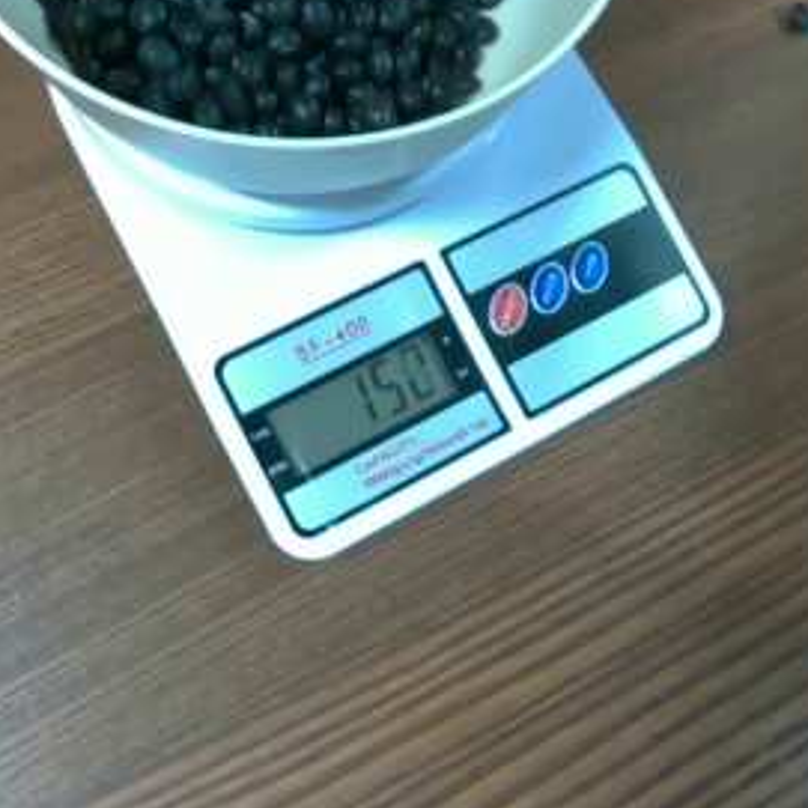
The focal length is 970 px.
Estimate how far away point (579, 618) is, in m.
0.28
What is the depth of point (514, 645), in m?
0.28
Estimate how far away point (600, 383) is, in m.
0.28
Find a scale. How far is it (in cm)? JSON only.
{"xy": [409, 320], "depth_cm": 27.8}
